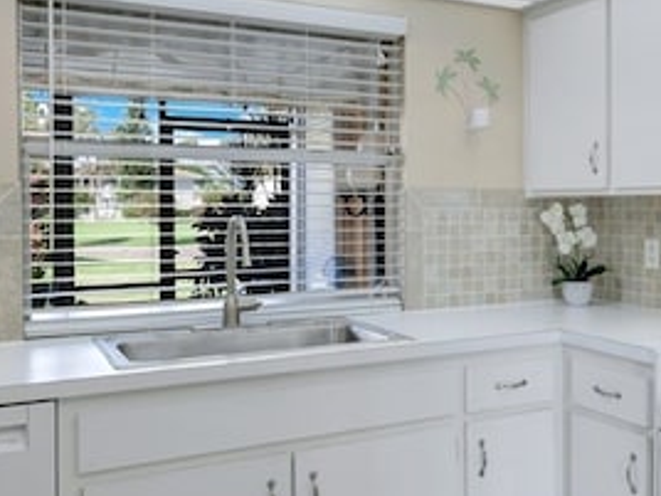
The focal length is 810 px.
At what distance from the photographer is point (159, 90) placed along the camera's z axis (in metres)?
2.79

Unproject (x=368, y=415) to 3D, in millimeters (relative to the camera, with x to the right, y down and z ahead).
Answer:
(123, 497, 2439)

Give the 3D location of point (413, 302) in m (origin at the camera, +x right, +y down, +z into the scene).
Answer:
(0.33, 0.21, 3.17)

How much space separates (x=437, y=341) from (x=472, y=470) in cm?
45

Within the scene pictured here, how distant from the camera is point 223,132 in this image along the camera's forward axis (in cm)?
289

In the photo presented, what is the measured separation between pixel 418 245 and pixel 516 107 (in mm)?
746

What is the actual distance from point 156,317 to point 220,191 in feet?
1.56

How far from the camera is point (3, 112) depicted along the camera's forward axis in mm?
2609

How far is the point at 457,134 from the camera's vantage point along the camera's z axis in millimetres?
3226

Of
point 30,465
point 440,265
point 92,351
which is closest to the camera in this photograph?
point 30,465

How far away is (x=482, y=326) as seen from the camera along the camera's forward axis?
9.09ft

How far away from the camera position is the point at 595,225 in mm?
3395

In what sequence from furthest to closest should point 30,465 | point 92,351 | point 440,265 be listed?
point 440,265 → point 92,351 → point 30,465

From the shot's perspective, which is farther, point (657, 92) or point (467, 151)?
point (467, 151)

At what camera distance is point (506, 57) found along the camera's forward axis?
3317 millimetres

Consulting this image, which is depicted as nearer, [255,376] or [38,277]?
[255,376]

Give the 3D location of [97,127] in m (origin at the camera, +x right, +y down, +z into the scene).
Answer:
(-0.73, -0.39, 2.74)

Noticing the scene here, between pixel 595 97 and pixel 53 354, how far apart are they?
202 centimetres

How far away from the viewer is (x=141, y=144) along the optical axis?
2.78 metres

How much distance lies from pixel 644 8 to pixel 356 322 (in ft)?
4.88

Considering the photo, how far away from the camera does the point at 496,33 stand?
3.29 m

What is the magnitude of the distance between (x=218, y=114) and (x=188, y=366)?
3.37ft
